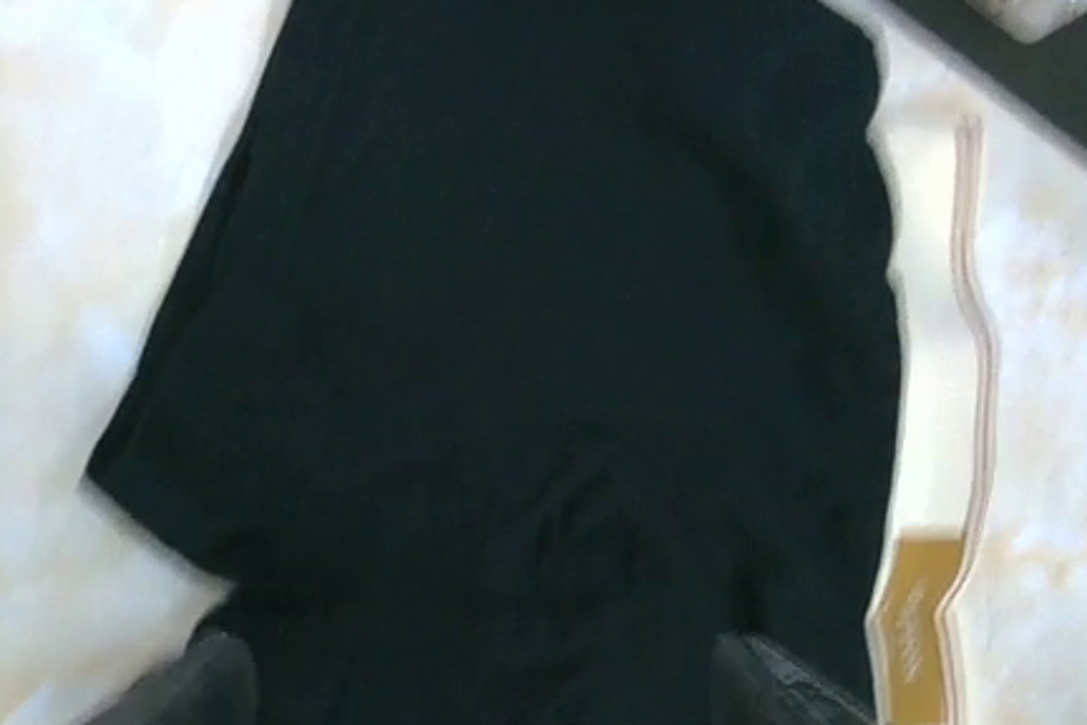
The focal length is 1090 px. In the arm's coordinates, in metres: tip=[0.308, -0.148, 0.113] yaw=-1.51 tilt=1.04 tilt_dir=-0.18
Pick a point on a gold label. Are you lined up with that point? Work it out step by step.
Gold label: at (924, 577)
Where the gripper would land, going straight down: (320, 659)
Offset right in the image ~ 0.168 m
Offset up in the image ~ 0.022 m
Image right, in the arm's axes = (cos(yaw), sin(yaw)) = (cos(-1.51), sin(-1.51)) = (0.061, -0.998)
Image up, in the arm's axes = (-sin(yaw), cos(yaw)) = (0.998, 0.061)
Move = offset right * image right + offset up * image up = 0.168 * (0.061, -0.998) + 0.022 * (0.998, 0.061) = (0.032, -0.166) m
Target = tip + move = (0.308, -0.148) + (0.032, -0.166) = (0.340, -0.314) m
Length of the move = sqrt(0.032**2 + (-0.166)**2) = 0.169 m
Lined up (within 0.02 m)? 0.169 >= 0.02, so no
